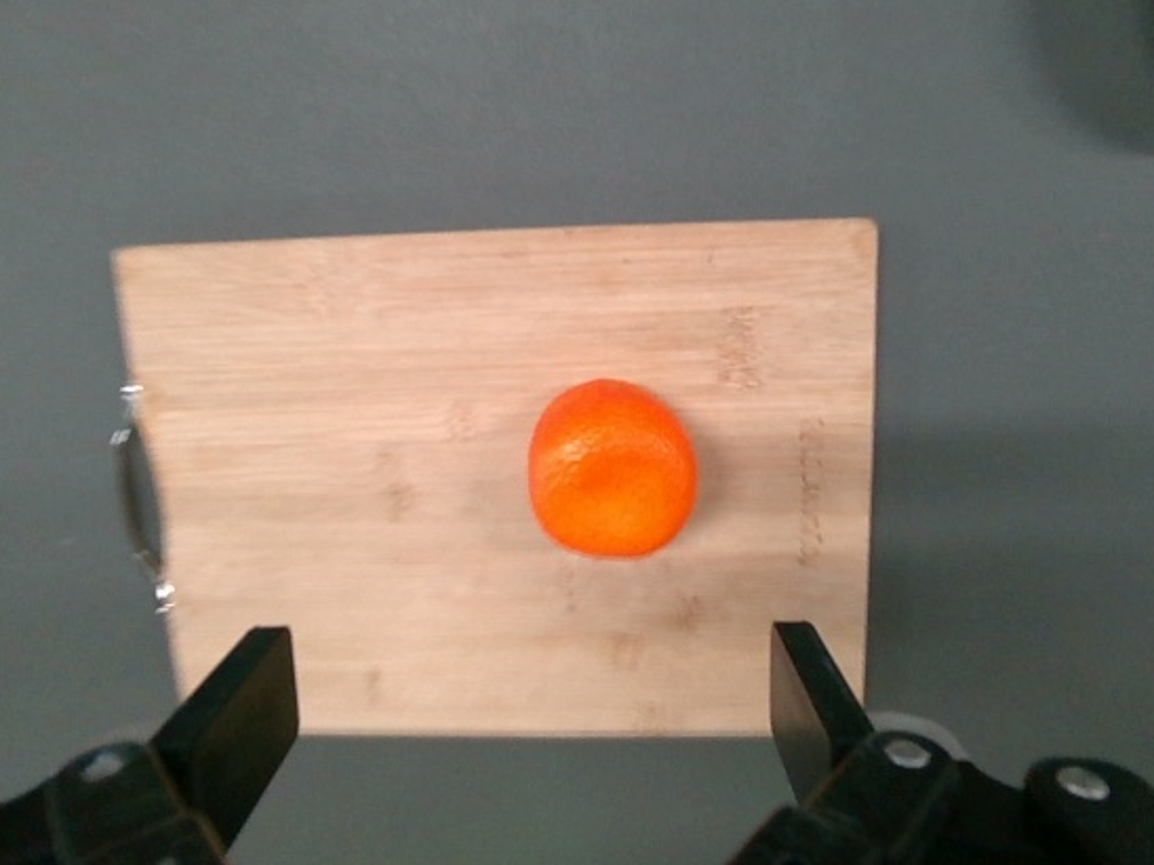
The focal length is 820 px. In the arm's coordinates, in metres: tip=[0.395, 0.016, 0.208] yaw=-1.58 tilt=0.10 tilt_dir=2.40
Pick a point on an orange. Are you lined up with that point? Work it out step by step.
Orange: pixel (611, 453)
Where the gripper would land: (586, 471)
Error right in the picture ≈ 0.010 m
Error up in the picture ≈ 0.007 m
Picture right, in the arm's axes = (cos(yaw), sin(yaw)) = (cos(-1.58), sin(-1.58)) = (-0.009, -1.000)
Picture up, in the arm's axes = (-sin(yaw), cos(yaw)) = (1.000, -0.009)
Move = error right × picture right + error up × picture up = 0.010 × (-0.009, -1.000) + 0.007 × (1.000, -0.009) = (0.007, -0.010) m
Target = tip + move = (0.395, 0.016) + (0.007, -0.010) = (0.402, 0.006) m
Length of the move = √(0.007² + (-0.010)²) = 0.012 m
Lined up (within 0.02 m)? 0.012 < 0.02, so yes
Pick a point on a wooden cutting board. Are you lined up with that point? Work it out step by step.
Wooden cutting board: pixel (344, 390)
Where the gripper would land: (586, 471)
Error right in the picture ≈ -0.113 m
Error up in the picture ≈ 0.021 m
Picture right, in the arm's axes = (cos(yaw), sin(yaw)) = (cos(-1.58), sin(-1.58)) = (-0.009, -1.000)
Picture up, in the arm's axes = (-sin(yaw), cos(yaw)) = (1.000, -0.009)
Move = error right × picture right + error up × picture up = -0.113 × (-0.009, -1.000) + 0.021 × (1.000, -0.009) = (0.022, 0.113) m
Target = tip + move = (0.395, 0.016) + (0.022, 0.113) = (0.417, 0.129) m
Length of the move = √(0.022² + 0.113²) = 0.115 m
Lined up (within 0.02 m)? 0.115 ≥ 0.02, so no
